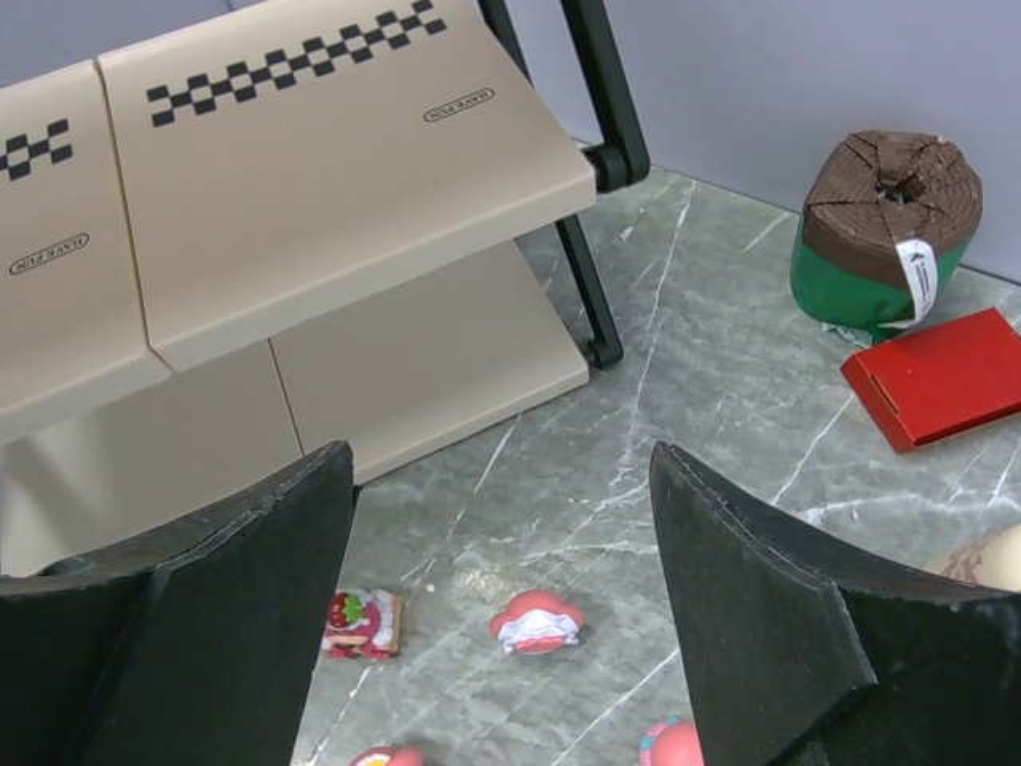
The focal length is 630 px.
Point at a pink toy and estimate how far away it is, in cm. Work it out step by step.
Pixel: (536, 623)
Edges: (490, 622), (583, 622)
Apparent span = 583 - 490 = 93 px
Actual span ≈ 5.8 cm
Distance = focal length · actual span / apparent span = 630 · 5.8 / 93 = 39.3 cm
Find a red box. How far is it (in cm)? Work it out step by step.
Pixel: (942, 382)
Edges: (922, 330), (958, 431)
Apparent span = √((958 - 922)² + (431 - 330)²) = 107 px
Actual span ≈ 8.3 cm
Distance = focal length · actual span / apparent span = 630 · 8.3 / 107 = 48.9 cm
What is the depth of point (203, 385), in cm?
51.6
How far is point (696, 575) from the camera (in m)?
0.11
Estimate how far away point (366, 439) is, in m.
0.48
